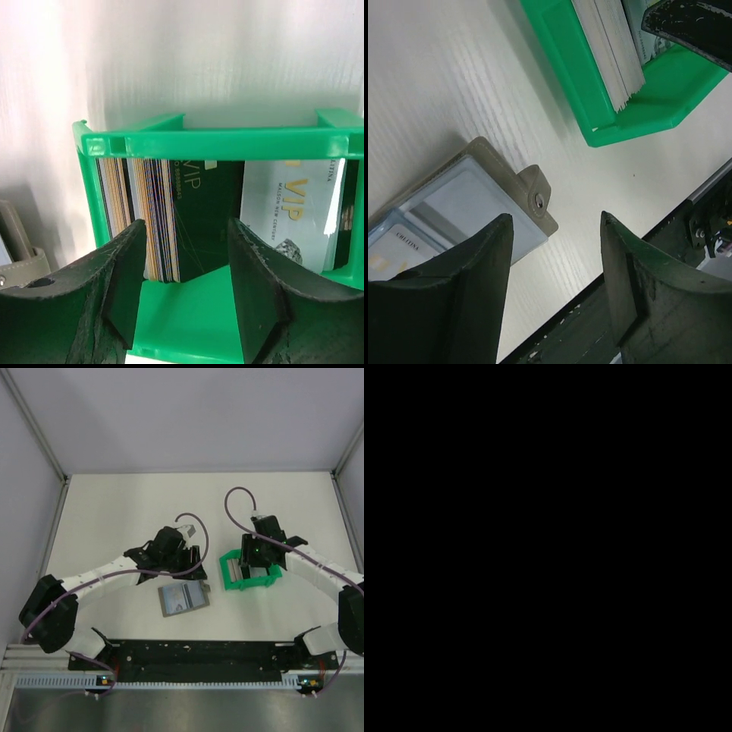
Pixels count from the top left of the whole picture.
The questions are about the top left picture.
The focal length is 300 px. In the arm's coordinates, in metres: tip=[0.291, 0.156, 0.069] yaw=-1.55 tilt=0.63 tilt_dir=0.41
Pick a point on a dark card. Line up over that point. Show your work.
Dark card: pixel (206, 208)
Where the gripper would land: (200, 205)
Gap right in the picture: about 0.003 m
Gap up in the picture: about -0.003 m
Picture right, in the arm's axes = (cos(yaw), sin(yaw)) = (cos(-1.55), sin(-1.55)) = (0.021, -1.000)
Picture up, in the arm's axes = (-sin(yaw), cos(yaw)) = (1.000, 0.021)
Move = gap right * picture right + gap up * picture up = 0.003 * (0.021, -1.000) + (-0.003) * (1.000, 0.021) = (-0.003, -0.003) m
New position = tip + move = (0.291, 0.156) + (-0.003, -0.003) = (0.288, 0.153) m
Distance to move = sqrt((-0.003)^2 + (-0.003)^2) = 0.004 m
Lined up before moving (within 0.02 m)? 0.004 < 0.02, so yes
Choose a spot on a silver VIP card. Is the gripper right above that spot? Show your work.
Silver VIP card: pixel (293, 205)
Where the gripper would land: (200, 205)
Gap right in the picture: about 0.053 m
Gap up in the picture: about 0.001 m
Picture right, in the arm's axes = (cos(yaw), sin(yaw)) = (cos(-1.55), sin(-1.55)) = (0.021, -1.000)
Picture up, in the arm's axes = (-sin(yaw), cos(yaw)) = (1.000, 0.021)
Move = gap right * picture right + gap up * picture up = 0.053 * (0.021, -1.000) + 0.001 * (1.000, 0.021) = (0.002, -0.053) m
New position = tip + move = (0.291, 0.156) + (0.002, -0.053) = (0.293, 0.103) m
Distance to move = sqrt(0.002^2 + (-0.053)^2) = 0.053 m
Lined up (within 0.02 m)? 0.053 >= 0.02, so no
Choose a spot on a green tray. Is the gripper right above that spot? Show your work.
Green tray: pixel (256, 140)
Where the gripper would land: (200, 205)
Gap right in the picture: about 0.032 m
Gap up in the picture: about 0.047 m
Picture right, in the arm's axes = (cos(yaw), sin(yaw)) = (cos(-1.55), sin(-1.55)) = (0.021, -1.000)
Picture up, in the arm's axes = (-sin(yaw), cos(yaw)) = (1.000, 0.021)
Move = gap right * picture right + gap up * picture up = 0.032 * (0.021, -1.000) + 0.047 * (1.000, 0.021) = (0.048, -0.031) m
New position = tip + move = (0.291, 0.156) + (0.048, -0.031) = (0.339, 0.125) m
Distance to move = sqrt(0.048^2 + (-0.031)^2) = 0.057 m
Lined up (within 0.02 m)? 0.057 >= 0.02, so no
